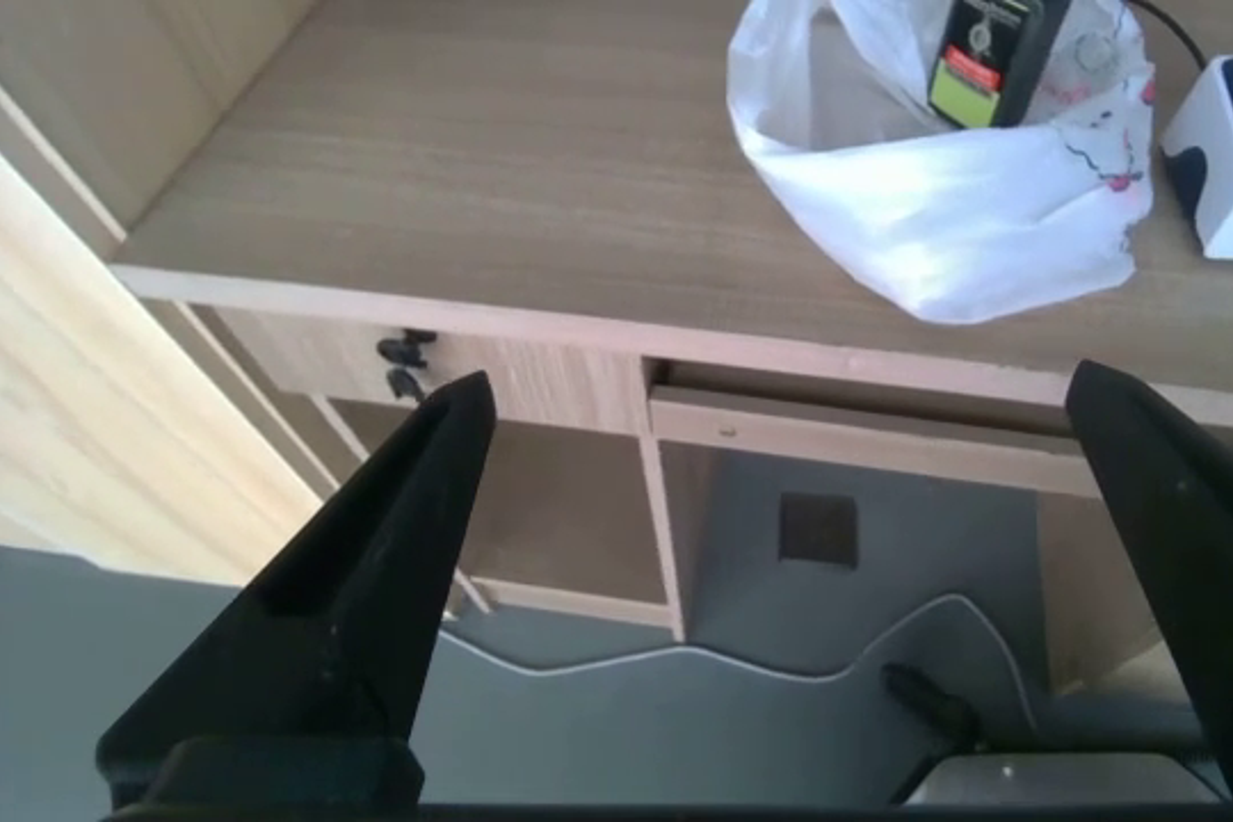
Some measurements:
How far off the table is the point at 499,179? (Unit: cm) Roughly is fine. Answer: Relative to the table, the height of the point at 499,179 is 0 centimeters.
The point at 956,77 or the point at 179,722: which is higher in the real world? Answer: Of the point at 956,77 and the point at 179,722, the point at 179,722 is higher.
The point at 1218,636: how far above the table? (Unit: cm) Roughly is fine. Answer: Measured up from the table, the point at 1218,636 is at 23 centimeters.
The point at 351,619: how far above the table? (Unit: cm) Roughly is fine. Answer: The point at 351,619 is 24 centimeters above the table.
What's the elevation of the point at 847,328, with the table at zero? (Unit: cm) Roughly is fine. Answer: The point at 847,328 is 0 centimeters above the table.
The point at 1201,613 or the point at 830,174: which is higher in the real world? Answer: Of the point at 1201,613 and the point at 830,174, the point at 1201,613 is higher.
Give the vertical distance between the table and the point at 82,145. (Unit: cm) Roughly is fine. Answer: Relative to the table, the height of the point at 82,145 is 5 centimeters.
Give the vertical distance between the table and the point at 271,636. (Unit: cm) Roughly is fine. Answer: Measured up from the table, the point at 271,636 is at 24 centimeters.
